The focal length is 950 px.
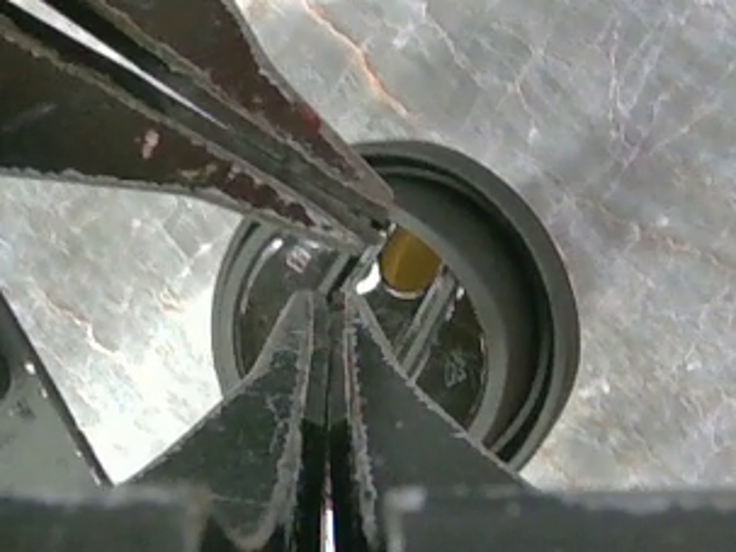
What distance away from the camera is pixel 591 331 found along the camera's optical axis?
320 mm

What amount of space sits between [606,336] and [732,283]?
43mm

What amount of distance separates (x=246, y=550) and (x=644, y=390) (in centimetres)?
28.9

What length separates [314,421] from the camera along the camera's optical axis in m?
0.097

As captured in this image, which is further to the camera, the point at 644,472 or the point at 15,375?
the point at 15,375

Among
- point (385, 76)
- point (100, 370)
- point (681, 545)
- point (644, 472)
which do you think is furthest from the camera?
point (100, 370)

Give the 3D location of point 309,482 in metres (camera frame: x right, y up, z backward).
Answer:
(-0.005, -0.017, -0.081)

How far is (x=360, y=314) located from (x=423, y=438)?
0.045 meters

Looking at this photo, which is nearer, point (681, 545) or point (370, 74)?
point (681, 545)

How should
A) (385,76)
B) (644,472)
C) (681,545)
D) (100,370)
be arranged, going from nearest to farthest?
(681,545)
(644,472)
(385,76)
(100,370)

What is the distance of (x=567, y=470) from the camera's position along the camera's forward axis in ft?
1.067

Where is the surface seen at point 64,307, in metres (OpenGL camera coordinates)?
(-0.124, -0.013, -0.388)

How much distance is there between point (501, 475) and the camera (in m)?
0.083

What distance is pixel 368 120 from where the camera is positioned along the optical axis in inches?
13.43

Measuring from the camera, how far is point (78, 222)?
0.383m

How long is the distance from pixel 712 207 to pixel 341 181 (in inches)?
8.27

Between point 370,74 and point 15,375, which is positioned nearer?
point 370,74

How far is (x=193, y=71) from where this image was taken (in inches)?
3.91

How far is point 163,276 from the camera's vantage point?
0.372m

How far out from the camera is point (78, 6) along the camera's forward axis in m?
0.087

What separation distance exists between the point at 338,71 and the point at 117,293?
0.126m

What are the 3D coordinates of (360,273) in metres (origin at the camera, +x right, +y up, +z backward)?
(-0.002, 0.001, -0.212)

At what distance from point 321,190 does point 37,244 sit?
29.4 cm
